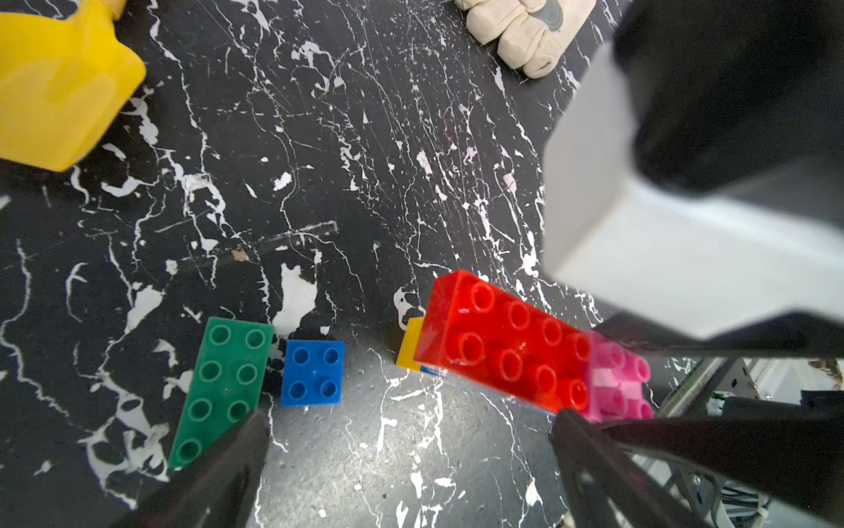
(1) Left or right: which way does the green brick @ <224, 393> travel to reach the shovel in this shot?
Solution: left
(2) How should the gripper move sideways to get away from the blue brick @ <312, 382>: to the left or to the right?
Solution: right
